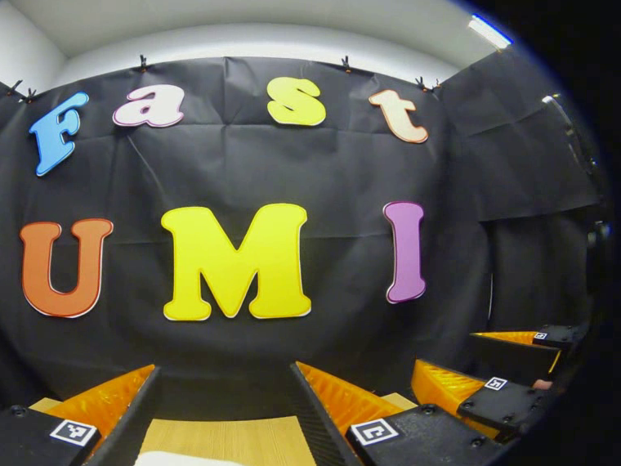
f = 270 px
<question>How far does the point at 103,148 lie from the point of view of this shot? Tell me briefly.</question>
<answer>0.491 m or so.</answer>
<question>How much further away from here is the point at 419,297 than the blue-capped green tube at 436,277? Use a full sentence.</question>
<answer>I don't see the blue-capped green tube anywhere in the frame.</answer>
<question>Locate a wooden table with one point.</question>
<answer>234,442</answer>
